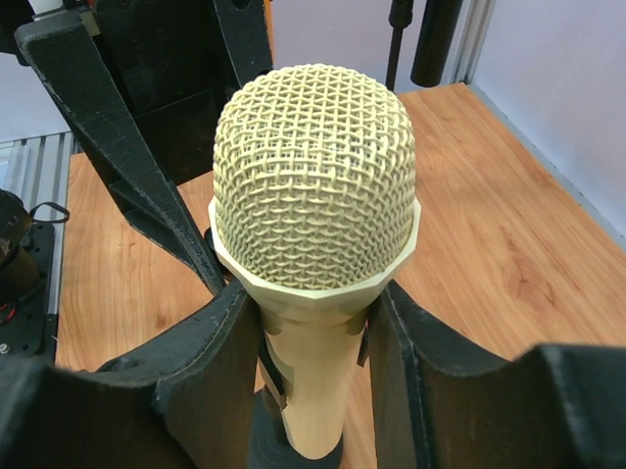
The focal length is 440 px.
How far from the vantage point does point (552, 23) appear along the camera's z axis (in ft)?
2.08

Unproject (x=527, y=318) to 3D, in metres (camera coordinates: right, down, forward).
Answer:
(0.249, 0.098, 0.508)

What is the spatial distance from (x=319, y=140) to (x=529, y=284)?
0.54 meters

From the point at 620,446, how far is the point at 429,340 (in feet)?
0.19

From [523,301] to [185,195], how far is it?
47.2cm

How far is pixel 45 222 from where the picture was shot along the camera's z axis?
0.59m

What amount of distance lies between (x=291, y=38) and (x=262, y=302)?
695 millimetres

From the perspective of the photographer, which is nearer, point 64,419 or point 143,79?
point 64,419

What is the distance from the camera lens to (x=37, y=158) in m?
0.69

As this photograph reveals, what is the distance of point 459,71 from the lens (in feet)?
2.78

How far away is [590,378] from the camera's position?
33 mm

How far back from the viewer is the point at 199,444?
0.220 ft

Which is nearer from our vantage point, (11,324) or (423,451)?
(423,451)

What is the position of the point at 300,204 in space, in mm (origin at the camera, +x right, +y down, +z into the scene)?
(-2, -6, 82)

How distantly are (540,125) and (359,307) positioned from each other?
72.3 centimetres

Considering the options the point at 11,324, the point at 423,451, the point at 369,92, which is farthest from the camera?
the point at 11,324

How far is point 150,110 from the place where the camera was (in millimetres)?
173

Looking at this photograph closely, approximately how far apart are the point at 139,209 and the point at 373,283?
0.14m

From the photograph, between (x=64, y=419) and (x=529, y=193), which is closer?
(x=64, y=419)

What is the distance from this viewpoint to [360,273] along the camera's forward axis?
92 mm

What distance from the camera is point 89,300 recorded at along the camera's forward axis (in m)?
0.53

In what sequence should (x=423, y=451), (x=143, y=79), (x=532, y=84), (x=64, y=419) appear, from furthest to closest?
(x=532, y=84) > (x=143, y=79) > (x=423, y=451) > (x=64, y=419)

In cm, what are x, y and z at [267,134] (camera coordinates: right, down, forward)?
(-0.9, -1.9, 8.1)
